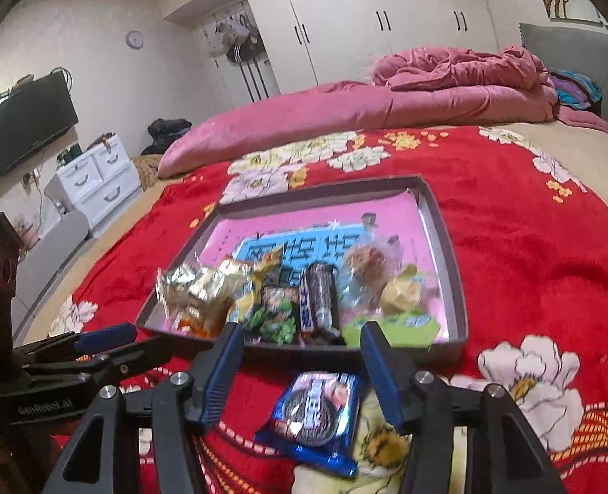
distance camera the snack-filled tray located at 450,262
Round it. Reply in plain English. Its depth is about 19 cm.
Camera distance of point 455,357? Round it. Reply in plain English. Around 14 cm.
Looking at this photo, what's the depth of the blue cookie packet located at 313,416? Round it. Reply in plain English. Estimated at 13 cm.
